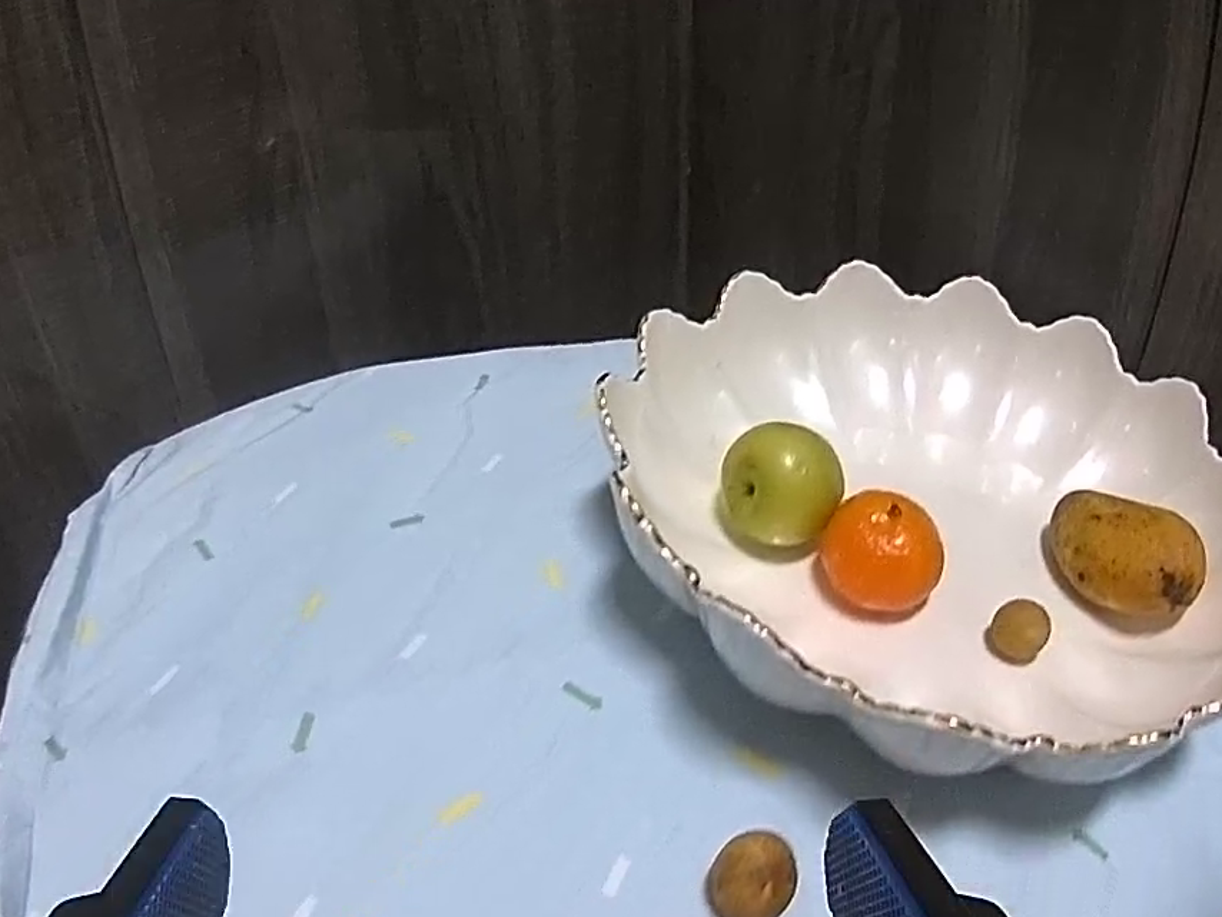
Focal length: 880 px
Left or right: which direction should I push the white scalloped bowl @ [978, 411] to widen its gap from the photo's centre line? right
To hold on to the part of the white scalloped bowl @ [978, 411] with a single half-width crop, which side should I cut away, left or right? left
